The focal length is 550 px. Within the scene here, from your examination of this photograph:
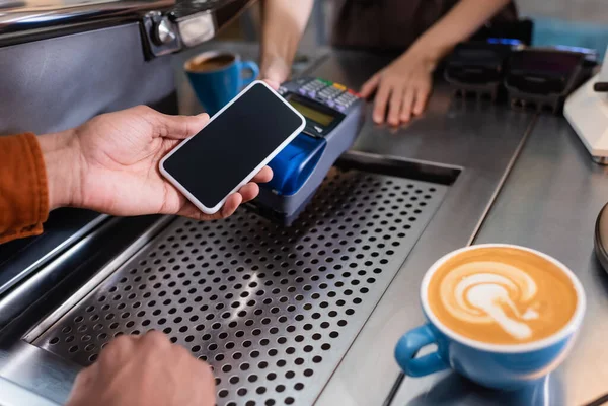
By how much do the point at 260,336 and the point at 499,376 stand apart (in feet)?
0.77

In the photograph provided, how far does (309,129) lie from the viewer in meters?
0.66

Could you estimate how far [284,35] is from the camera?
40.2 inches

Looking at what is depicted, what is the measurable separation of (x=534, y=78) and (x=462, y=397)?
1.73 ft

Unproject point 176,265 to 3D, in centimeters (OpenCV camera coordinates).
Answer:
(-15, 8, 67)

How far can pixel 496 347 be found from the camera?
0.38 metres

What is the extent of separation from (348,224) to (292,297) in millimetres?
142

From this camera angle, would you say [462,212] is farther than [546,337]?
Yes

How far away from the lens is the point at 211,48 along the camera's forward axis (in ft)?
4.14

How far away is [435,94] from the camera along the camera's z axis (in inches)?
37.3

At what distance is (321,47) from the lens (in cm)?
122

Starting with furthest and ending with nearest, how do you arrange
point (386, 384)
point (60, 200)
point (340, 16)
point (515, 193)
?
point (340, 16) → point (515, 193) → point (60, 200) → point (386, 384)

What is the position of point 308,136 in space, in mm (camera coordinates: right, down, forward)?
(5, -79, 661)

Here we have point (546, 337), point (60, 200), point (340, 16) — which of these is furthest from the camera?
point (340, 16)

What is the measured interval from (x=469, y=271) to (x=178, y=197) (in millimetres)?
342

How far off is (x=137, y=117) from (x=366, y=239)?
301 millimetres

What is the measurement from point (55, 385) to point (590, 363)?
1.57 ft

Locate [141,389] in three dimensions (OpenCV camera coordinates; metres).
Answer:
(-0.13, 0.15, 0.44)

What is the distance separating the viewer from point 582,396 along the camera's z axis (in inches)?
17.6

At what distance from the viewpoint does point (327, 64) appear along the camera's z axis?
111 centimetres

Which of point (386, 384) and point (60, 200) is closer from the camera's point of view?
point (386, 384)

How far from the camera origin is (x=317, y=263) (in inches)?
25.1

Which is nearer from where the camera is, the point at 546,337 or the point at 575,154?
the point at 546,337
